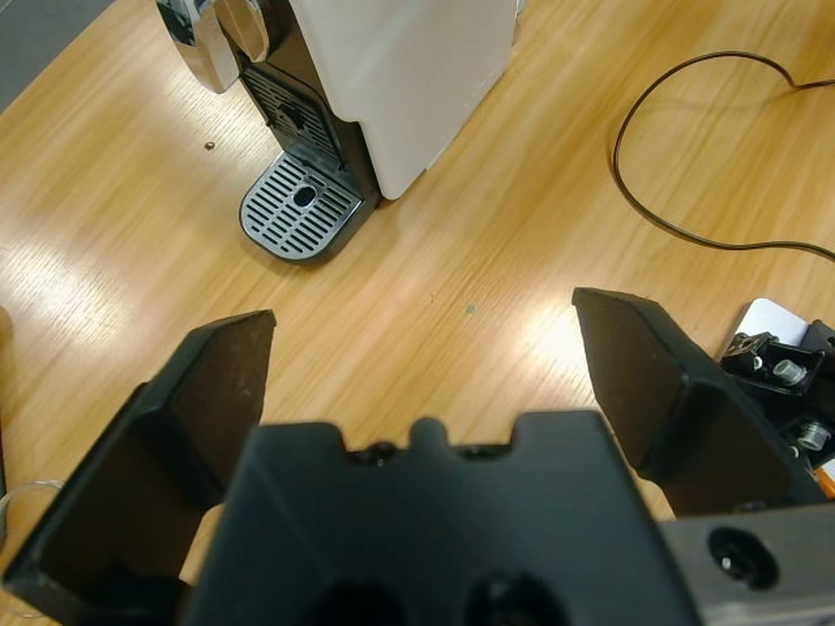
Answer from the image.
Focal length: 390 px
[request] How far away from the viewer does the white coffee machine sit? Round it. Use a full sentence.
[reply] Along the camera's viewing axis, the white coffee machine is 22 cm out.
